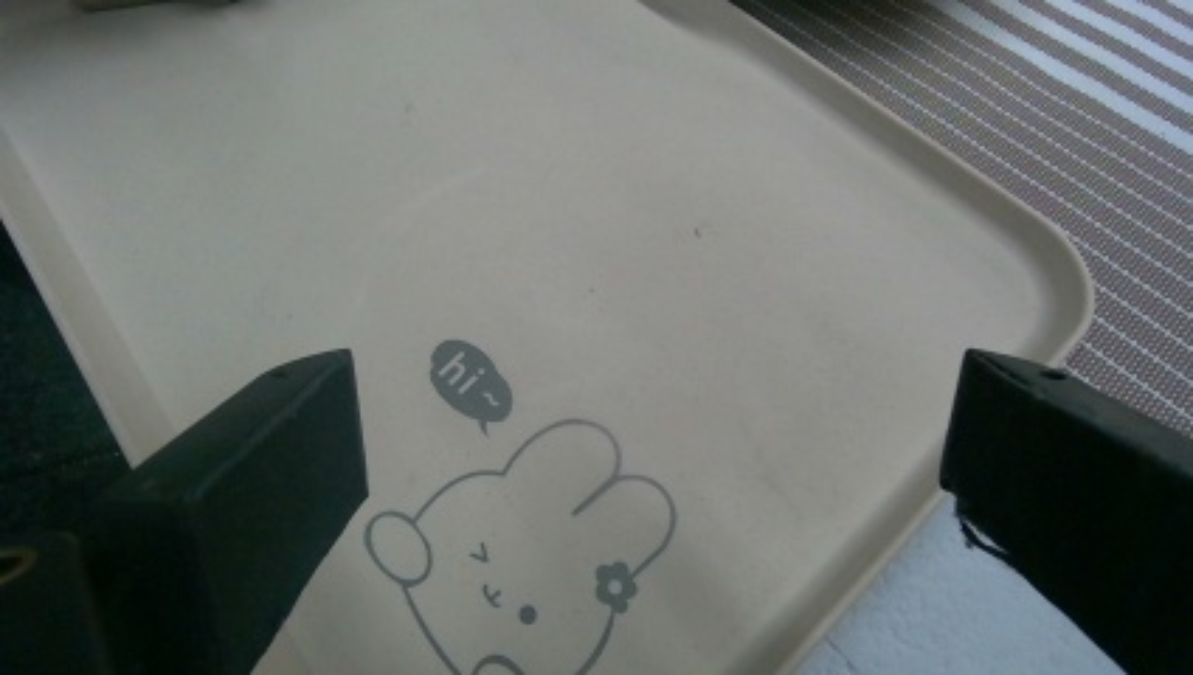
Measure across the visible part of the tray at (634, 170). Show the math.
Actual span: about 30.2 cm
Opposite edges: (66, 337), (1070, 337)
Apparent span = 1070 - 66 = 1004 px
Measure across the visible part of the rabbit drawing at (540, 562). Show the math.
Actual span: about 7.4 cm
Opposite edges: (418, 626), (670, 496)
Apparent span = sqrt((670 - 418)^2 + (626 - 496)^2) = 284 px
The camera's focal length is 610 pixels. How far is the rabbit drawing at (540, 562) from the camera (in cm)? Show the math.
Distance = focal length * actual span / apparent span = 610 * 7.4 / 284 = 15.9 cm
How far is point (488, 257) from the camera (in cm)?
20.8
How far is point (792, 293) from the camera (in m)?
0.203
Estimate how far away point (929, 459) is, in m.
0.177
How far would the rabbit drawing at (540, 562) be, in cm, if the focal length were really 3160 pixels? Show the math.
Distance = focal length * actual span / apparent span = 3160 * 7.4 / 284 = 82.3 cm
